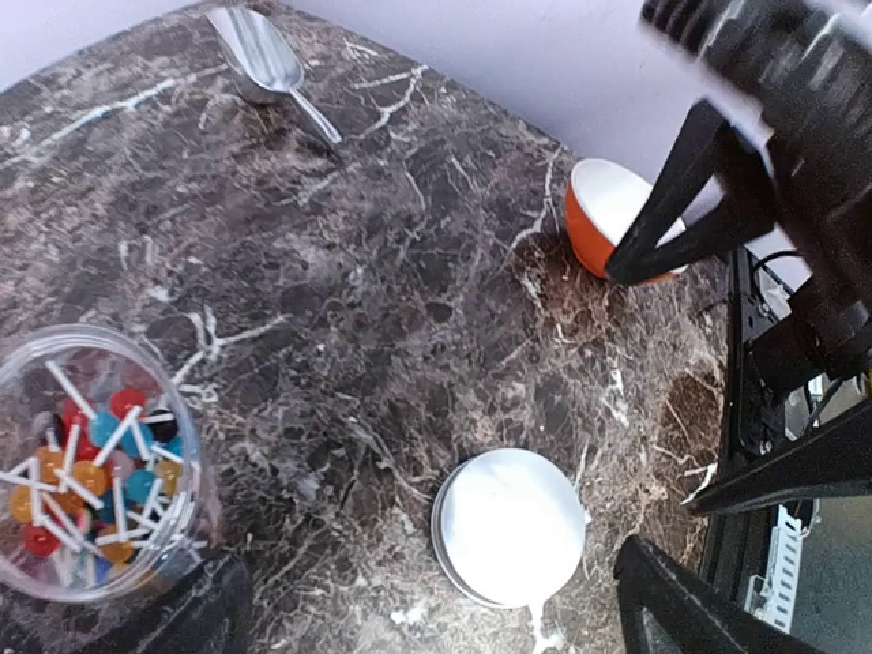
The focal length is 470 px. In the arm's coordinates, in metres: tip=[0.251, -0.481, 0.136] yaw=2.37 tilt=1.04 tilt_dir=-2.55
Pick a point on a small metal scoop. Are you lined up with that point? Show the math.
Small metal scoop: pixel (267, 68)
Spot straight below the gripper: (345, 589)
Gap right in the picture ≈ -0.106 m
Gap up in the picture ≈ 0.346 m
Picture right, in the arm's axes = (cos(yaw), sin(yaw)) = (cos(2.37), sin(2.37)) = (-0.717, 0.697)
Picture up, in the arm's axes = (-sin(yaw), cos(yaw)) = (-0.697, -0.717)
Move = gap right × picture right + gap up × picture up = -0.106 × (-0.717, 0.697) + 0.346 × (-0.697, -0.717) = (-0.165, -0.322) m
New position = tip + move = (0.251, -0.481) + (-0.165, -0.322) = (0.086, -0.803) m
Distance to move = √((-0.165)² + (-0.322)²) = 0.362 m
Lined up (within 0.02 m)? 0.362 ≥ 0.02, so no
